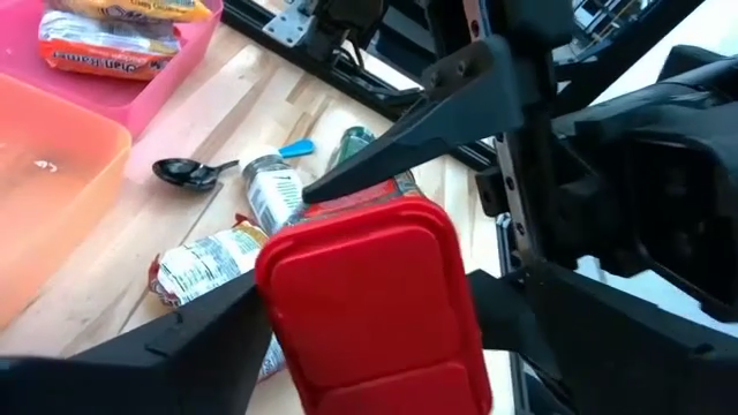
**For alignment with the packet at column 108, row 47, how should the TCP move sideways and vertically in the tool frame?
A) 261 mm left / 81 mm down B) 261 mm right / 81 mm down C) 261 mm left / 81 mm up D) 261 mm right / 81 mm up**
C)

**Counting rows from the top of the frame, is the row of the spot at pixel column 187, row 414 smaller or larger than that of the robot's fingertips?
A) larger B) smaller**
A)

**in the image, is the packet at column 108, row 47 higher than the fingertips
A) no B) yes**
B)

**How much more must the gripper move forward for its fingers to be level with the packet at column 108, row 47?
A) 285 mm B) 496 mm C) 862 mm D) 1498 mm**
A)

